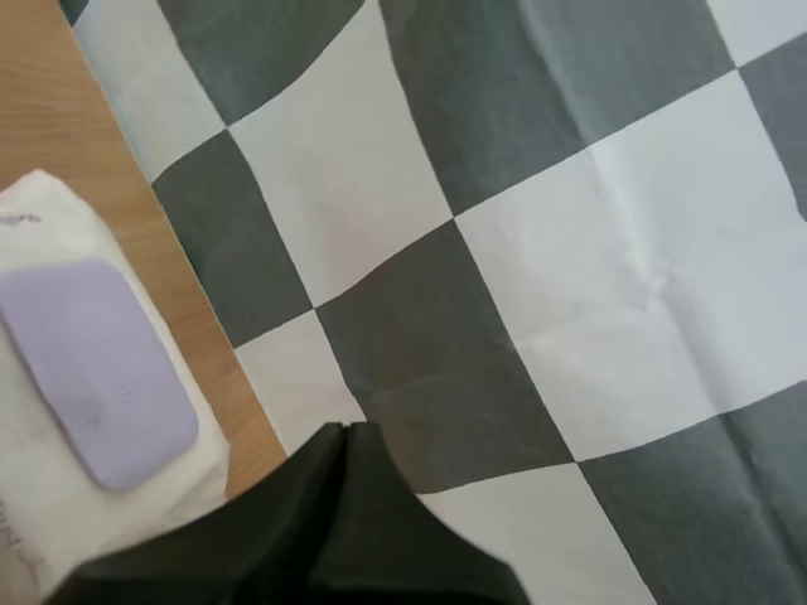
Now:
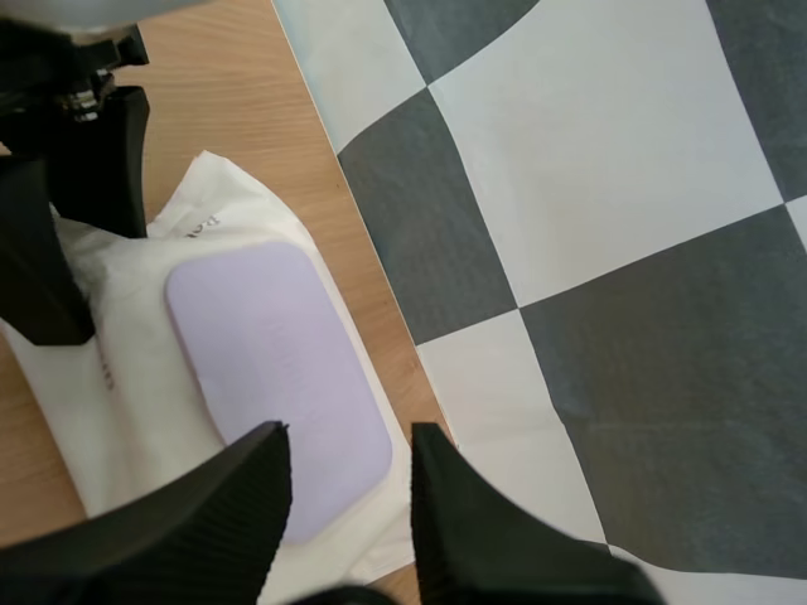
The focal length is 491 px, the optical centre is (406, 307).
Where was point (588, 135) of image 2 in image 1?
[348, 172]
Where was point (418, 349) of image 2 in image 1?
[235, 352]
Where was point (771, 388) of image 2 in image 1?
[469, 345]
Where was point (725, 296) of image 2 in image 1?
[437, 284]
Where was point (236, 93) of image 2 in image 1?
[42, 127]
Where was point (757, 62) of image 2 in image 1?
[435, 128]
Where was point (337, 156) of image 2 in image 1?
[151, 185]
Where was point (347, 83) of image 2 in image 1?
[157, 122]
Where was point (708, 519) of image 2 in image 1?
[450, 449]
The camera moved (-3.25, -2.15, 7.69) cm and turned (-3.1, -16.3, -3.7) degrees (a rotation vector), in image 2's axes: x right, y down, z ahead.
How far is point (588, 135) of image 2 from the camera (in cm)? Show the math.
Same point in image 1: (348, 172)
Lens distortion: small
Corrected for the turn = (348, 172) rotated by (3.1, 16.3, 3.7) degrees = (499, 142)
Shift in x = 499 - 588 = -89 px
Pixels from centre = 499 - 406 = 93 px
Depth = (focal length * move right - pixels from centre * move ahead) / shift = (491 * (-3.25) - 93 * 7.69) / (-89) = (-1595.75 - 715.17) / (-89) = -2310.92 / (-89) = 26.0 cm
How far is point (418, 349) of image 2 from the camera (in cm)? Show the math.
Same point in image 1: (235, 352)
Lens distortion: small
Corrected for the turn = (235, 352) rotated by (3.1, 16.3, 3.7) degrees = (380, 317)
Shift in x = 380 - 418 = -38 px
Pixels from centre = 380 - 406 = -26 px
Depth = (focal length * move right - pixels from centre * move ahead) / shift = (491 * (-3.25) - (-26) * 7.69) / (-38) = (-1595.75 - (-199.94)) / (-38) = -1395.81 / (-38) = 36.7 cm
